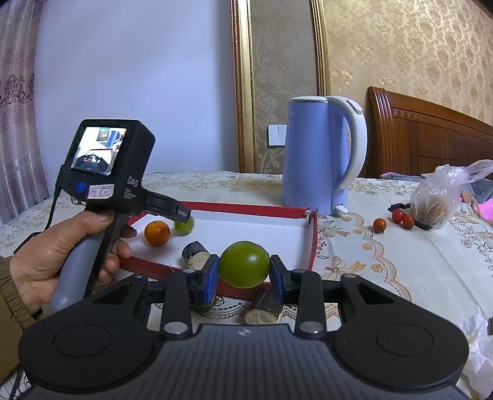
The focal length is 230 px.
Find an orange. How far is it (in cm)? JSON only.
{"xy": [157, 233], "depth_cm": 34.7}
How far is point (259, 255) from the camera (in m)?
0.133
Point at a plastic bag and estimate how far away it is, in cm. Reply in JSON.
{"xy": [437, 200], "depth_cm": 30.8}
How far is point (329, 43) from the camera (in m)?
0.830
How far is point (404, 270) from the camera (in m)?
0.261
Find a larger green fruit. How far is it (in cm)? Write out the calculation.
Position in the image: (243, 264)
Endpoints: (244, 240), (244, 288)
Span in the image = 288 - 240 = 48 px
Physical span ~ 2.9 cm
Distance = focal length * physical span / span in the image = 230 * 2.9 / 48 = 13.9 cm
